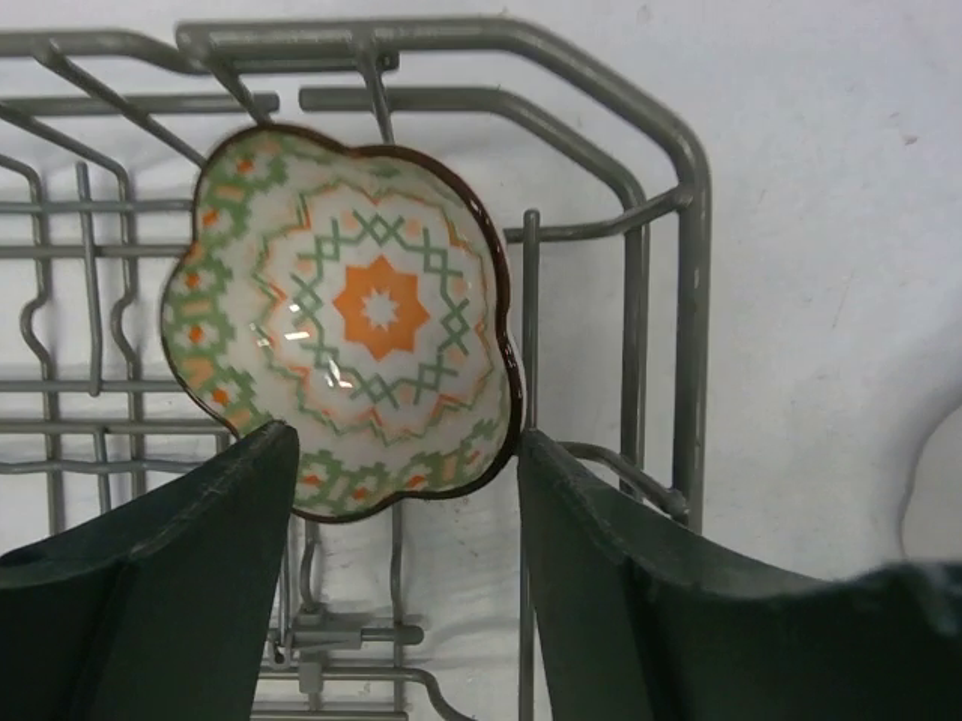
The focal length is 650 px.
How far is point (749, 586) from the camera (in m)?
0.063
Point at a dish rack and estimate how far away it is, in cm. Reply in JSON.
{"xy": [229, 51], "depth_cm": 11.5}
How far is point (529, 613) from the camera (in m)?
0.214
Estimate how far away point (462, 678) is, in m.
0.220
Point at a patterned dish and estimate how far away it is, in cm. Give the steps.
Pixel: (334, 307)
Edge pixels: (312, 131), (362, 517)
Apparent size = √((362 − 312)² + (517 − 131)²) = 389 px
Actual size ≈ 8.6 cm
Depth = focal length × actual size / apparent size = 650 × 8.6 / 389 = 14.4 cm
